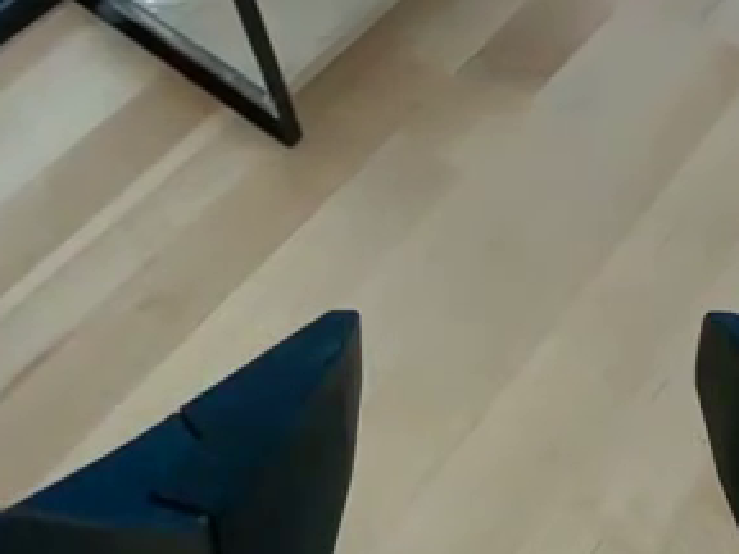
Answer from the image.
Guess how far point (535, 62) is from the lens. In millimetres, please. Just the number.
483
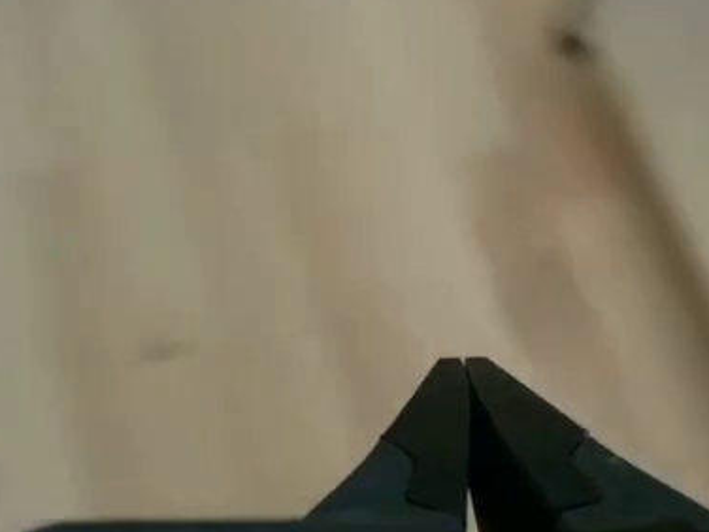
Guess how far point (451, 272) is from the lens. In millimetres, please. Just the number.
329
